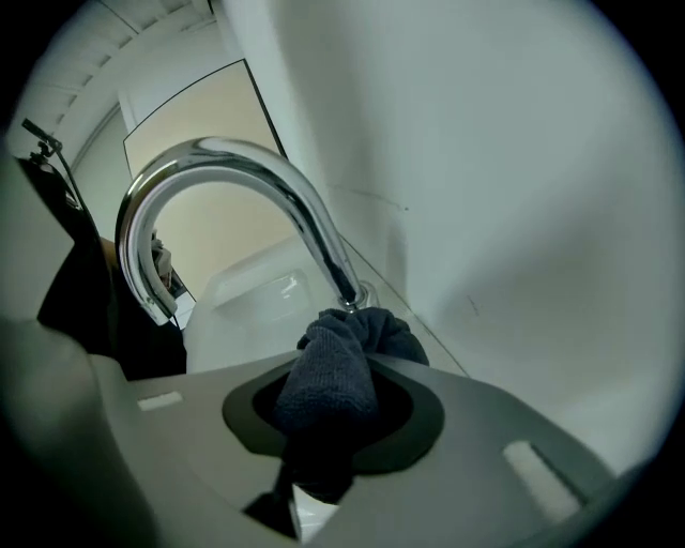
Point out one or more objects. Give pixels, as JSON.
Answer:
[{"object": "chrome faucet", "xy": [219, 177]}]

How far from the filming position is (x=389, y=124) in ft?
0.348

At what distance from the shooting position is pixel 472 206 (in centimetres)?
7.7

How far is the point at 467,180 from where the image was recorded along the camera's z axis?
0.242 feet

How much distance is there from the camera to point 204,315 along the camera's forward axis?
40.1cm

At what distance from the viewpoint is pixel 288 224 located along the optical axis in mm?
846

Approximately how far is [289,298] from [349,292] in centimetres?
36.5

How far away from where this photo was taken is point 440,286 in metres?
0.135

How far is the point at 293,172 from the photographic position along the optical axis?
0.261ft

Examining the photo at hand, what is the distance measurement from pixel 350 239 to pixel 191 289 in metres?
1.119

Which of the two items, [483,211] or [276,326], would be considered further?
[276,326]

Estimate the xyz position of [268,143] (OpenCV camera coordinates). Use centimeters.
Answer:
(-36.6, -64.5, 67.7)

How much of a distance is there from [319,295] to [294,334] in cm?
14.0

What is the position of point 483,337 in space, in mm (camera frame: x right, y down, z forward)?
(115, 55, 97)

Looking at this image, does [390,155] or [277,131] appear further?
[277,131]

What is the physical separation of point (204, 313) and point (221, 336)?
89 millimetres

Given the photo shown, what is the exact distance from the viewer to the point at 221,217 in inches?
29.45

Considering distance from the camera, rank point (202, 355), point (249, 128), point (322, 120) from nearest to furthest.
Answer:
point (322, 120)
point (202, 355)
point (249, 128)
